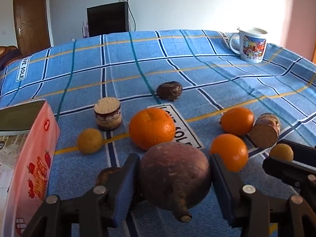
Input: Is the dark wrinkled fruit at [169, 90] more than 9 centimetres wide, edge to edge?
Output: no
Input: Can you measure the big purple-brown fruit at [175, 175] to the small layered cake jar at [108, 113] in centimeters? Round it. Say it as you would aloud.
Output: twelve centimetres
